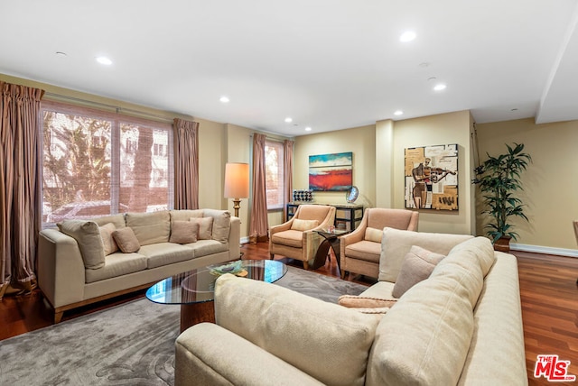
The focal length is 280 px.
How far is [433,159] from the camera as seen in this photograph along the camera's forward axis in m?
4.73

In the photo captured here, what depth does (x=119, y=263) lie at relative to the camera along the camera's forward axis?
2.87 metres

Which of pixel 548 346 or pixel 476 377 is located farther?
pixel 548 346

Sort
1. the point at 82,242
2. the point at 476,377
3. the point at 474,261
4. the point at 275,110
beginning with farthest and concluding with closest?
the point at 275,110
the point at 82,242
the point at 474,261
the point at 476,377

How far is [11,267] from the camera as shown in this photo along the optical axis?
3064mm

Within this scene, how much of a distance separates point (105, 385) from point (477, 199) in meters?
6.25

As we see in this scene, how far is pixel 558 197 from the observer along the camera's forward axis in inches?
188

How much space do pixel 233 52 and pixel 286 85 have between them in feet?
3.13

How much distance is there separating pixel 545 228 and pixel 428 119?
286 cm

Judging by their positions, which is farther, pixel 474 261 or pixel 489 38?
pixel 489 38

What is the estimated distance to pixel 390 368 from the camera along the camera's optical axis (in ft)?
2.13

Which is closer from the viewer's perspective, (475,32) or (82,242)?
(475,32)

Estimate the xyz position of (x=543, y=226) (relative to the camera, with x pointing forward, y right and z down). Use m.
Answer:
(4.90, 4.53, 0.60)

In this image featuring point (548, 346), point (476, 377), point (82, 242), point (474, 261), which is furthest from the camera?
point (82, 242)

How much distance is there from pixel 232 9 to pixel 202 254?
2805mm

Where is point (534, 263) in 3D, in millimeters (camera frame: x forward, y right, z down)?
(4246, 3786, 1095)

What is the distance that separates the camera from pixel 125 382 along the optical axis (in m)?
1.71

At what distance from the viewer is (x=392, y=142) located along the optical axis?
5191 millimetres

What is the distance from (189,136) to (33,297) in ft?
9.47

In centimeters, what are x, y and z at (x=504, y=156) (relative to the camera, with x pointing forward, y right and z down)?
(492, 385, -65)

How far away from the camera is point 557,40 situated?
2.34 metres

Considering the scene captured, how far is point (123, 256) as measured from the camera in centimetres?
304

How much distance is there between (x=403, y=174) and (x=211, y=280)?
4.04 meters
